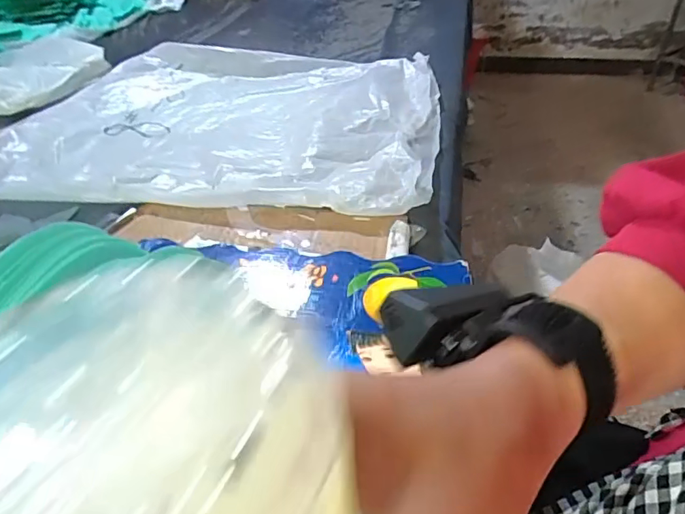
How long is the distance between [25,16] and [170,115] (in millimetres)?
687

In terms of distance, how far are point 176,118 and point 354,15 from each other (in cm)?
70.0

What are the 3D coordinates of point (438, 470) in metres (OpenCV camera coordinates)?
(0.027, 0.060, 0.139)

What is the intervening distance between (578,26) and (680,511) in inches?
104.40

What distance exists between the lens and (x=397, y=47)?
1.042 metres

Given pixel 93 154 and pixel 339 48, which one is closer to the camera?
pixel 93 154

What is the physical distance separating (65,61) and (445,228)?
854 mm

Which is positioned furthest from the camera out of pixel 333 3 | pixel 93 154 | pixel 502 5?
pixel 502 5

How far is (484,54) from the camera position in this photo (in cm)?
246.0

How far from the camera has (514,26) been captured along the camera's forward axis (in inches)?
97.49

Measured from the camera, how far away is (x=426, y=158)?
593 mm

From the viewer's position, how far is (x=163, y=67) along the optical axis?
0.861m

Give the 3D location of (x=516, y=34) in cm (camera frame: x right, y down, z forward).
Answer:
(88.0, -112.2, 249.5)

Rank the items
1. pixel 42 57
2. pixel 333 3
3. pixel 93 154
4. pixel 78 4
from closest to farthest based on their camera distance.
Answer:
pixel 93 154, pixel 42 57, pixel 78 4, pixel 333 3

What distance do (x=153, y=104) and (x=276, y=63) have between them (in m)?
0.211

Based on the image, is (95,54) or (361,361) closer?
(361,361)

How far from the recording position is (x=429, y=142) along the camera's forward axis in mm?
636

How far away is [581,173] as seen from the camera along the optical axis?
6.450 feet

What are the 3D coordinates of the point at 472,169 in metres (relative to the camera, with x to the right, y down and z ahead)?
(0.513, -0.345, 1.945)

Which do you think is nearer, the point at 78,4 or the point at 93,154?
the point at 93,154

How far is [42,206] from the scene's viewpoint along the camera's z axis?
55.8 centimetres

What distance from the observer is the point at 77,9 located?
121.6cm

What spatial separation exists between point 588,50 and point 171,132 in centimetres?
241.3
